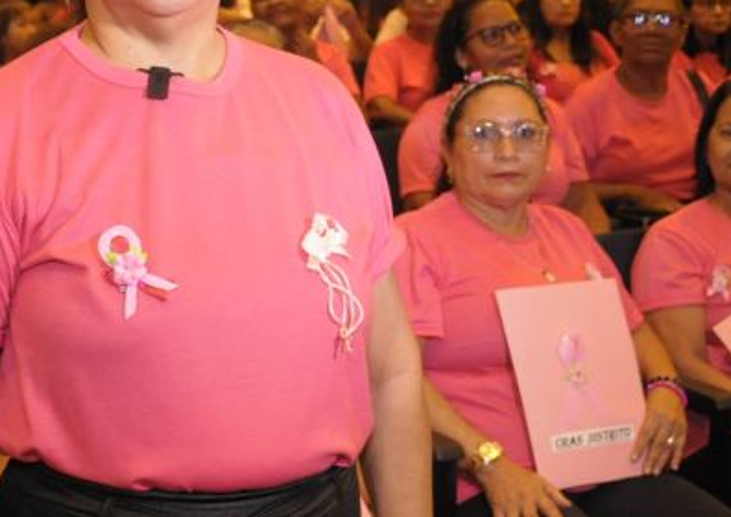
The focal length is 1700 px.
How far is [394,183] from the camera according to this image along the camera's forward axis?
5285mm

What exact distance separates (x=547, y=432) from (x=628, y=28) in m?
2.57

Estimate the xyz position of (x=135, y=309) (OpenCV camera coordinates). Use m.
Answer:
(-0.21, 0.05, 1.55)

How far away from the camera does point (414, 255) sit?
3.44 metres

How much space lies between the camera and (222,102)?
1.66m

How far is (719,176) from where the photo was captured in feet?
13.0

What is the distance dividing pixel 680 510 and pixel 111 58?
6.49 feet

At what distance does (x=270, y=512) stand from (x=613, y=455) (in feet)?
5.94

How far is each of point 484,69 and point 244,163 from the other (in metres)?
3.59

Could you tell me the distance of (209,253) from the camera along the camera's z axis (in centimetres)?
158

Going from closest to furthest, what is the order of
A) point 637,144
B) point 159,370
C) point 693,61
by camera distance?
point 159,370, point 637,144, point 693,61

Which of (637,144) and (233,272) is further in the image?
(637,144)

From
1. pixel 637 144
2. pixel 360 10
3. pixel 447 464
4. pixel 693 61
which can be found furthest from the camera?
pixel 360 10

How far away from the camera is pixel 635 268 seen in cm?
387

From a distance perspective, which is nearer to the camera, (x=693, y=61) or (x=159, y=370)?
(x=159, y=370)

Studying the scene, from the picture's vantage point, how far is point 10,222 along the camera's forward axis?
1587 millimetres

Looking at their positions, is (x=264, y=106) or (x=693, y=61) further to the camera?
(x=693, y=61)

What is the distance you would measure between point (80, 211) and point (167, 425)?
216 mm

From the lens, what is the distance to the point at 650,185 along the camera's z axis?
566 centimetres

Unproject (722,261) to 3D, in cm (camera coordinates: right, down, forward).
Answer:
(79, 0, 388)

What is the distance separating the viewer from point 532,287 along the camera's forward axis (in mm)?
3348

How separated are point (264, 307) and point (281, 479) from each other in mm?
172

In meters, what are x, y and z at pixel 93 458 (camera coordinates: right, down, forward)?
(-0.26, 0.19, 1.59)
